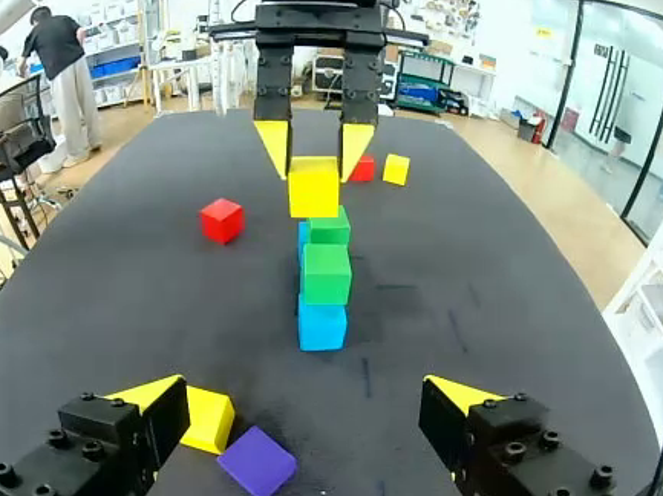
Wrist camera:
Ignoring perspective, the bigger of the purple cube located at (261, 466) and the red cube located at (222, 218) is the red cube.
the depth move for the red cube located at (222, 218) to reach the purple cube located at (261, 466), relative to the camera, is closer
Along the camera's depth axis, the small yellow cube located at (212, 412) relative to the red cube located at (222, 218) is closer.
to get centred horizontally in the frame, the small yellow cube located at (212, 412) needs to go right.
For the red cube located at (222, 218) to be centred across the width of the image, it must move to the right.
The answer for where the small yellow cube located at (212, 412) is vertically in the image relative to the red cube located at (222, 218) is down.
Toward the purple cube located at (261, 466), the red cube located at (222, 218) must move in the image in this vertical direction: down.
